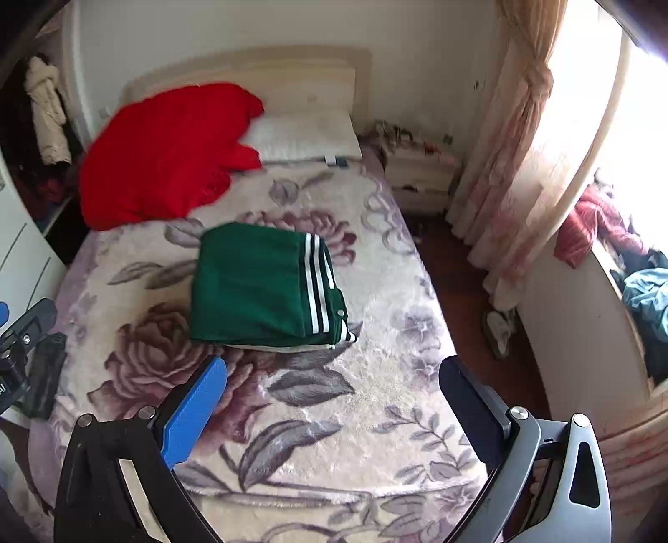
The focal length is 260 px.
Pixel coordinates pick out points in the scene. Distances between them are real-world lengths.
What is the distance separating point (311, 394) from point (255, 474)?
0.205 m

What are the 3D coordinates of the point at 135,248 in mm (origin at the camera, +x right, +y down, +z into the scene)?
(-675, -112, 676)

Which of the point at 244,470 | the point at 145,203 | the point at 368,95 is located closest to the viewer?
the point at 244,470

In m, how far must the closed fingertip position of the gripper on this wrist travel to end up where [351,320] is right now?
0.462

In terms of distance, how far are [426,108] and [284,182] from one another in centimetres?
100.3

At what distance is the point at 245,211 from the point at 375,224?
1.442 ft

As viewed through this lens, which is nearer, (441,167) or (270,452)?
(270,452)

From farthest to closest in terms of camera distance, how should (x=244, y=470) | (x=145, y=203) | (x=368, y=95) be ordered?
(x=368, y=95), (x=145, y=203), (x=244, y=470)

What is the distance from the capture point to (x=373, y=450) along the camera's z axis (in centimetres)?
41.1

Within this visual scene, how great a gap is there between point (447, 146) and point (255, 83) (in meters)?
1.149

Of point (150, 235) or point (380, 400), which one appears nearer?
point (380, 400)

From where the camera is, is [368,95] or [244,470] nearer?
[244,470]

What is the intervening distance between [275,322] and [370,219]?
0.511m

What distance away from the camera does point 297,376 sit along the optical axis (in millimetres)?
496

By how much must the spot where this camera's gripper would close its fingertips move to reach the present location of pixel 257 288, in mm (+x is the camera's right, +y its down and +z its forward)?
(-148, -22, 360)

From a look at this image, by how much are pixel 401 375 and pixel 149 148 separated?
1131 millimetres

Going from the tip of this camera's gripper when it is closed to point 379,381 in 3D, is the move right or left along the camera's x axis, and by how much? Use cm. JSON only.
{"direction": "right", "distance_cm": 10.0}

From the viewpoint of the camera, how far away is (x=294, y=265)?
0.537 metres

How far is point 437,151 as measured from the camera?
1.225 meters

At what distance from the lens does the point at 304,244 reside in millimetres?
570

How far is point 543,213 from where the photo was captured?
759mm

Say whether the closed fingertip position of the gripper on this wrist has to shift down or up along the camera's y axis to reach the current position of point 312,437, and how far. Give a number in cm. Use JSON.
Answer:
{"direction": "down", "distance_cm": 26.4}

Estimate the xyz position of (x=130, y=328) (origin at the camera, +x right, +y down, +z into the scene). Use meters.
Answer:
(-0.532, 0.126, 0.510)

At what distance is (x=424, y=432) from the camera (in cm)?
43.4

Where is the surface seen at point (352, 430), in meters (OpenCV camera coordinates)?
(0.042, 0.292, 0.435)

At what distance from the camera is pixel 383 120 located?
1.227 metres

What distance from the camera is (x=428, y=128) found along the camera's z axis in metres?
1.255
